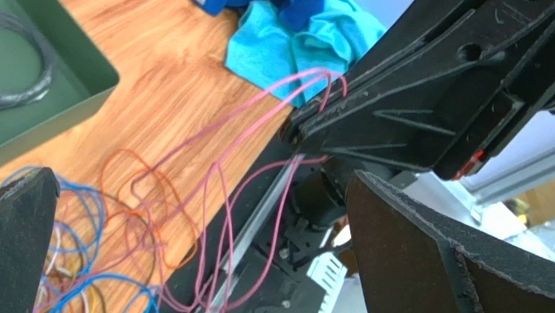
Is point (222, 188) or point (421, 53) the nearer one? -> point (421, 53)
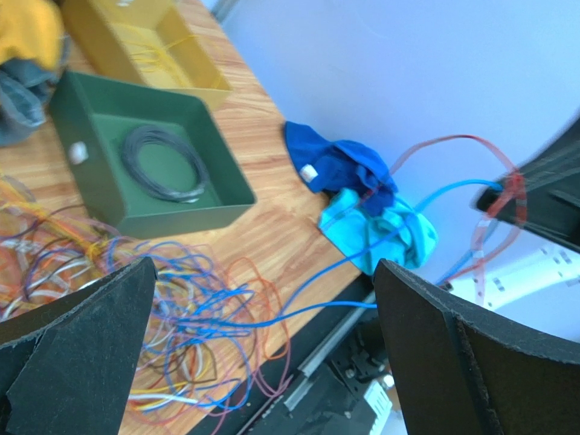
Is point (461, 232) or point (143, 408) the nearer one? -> point (143, 408)
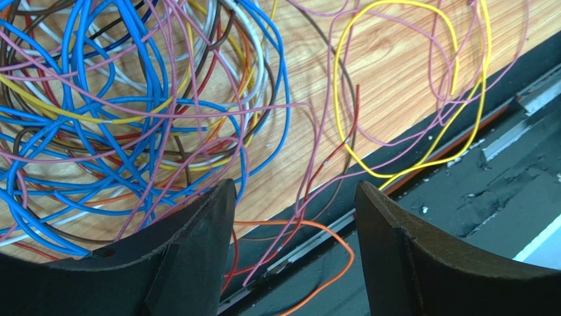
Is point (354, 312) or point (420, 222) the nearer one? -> point (420, 222)
